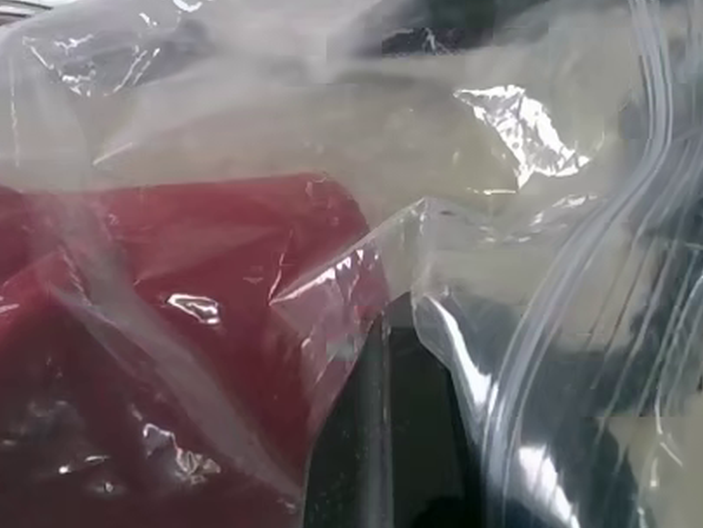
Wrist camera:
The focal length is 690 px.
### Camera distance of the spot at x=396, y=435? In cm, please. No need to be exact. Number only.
6

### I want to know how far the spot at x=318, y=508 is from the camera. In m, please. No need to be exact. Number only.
0.06

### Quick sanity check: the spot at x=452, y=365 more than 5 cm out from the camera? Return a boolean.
True

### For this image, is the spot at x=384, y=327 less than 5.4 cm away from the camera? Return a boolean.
False

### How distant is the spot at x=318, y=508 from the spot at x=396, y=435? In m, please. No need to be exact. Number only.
0.01

